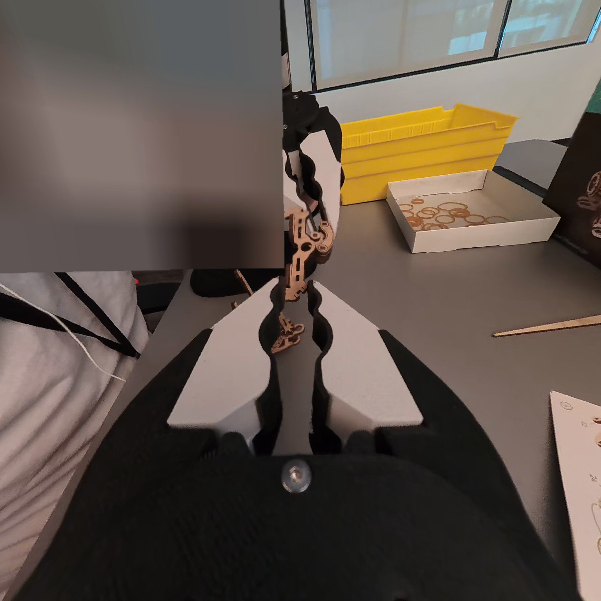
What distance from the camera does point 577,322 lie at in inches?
9.16

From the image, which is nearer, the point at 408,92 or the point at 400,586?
the point at 400,586

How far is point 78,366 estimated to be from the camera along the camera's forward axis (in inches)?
8.99

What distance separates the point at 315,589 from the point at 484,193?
1.854ft

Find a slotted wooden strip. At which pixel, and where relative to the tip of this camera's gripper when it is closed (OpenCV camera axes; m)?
(298,260), offset (0.000, -0.013, 0.010)

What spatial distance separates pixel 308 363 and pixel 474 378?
0.470ft

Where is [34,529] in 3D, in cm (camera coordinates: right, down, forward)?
(-23.0, 19.9, 21.9)

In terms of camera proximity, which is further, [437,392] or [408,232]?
[408,232]

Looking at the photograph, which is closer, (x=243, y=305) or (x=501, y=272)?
(x=243, y=305)

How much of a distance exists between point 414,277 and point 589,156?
21.4 centimetres

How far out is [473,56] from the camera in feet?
7.014

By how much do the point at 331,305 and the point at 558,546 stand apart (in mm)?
187

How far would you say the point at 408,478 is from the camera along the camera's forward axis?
5.0 cm

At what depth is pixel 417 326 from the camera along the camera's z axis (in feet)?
0.854

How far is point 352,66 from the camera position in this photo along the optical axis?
2175 mm

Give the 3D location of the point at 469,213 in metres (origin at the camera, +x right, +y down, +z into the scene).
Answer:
(0.269, -0.140, 0.402)

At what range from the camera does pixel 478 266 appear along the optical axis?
312mm

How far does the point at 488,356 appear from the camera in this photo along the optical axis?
22.5 cm
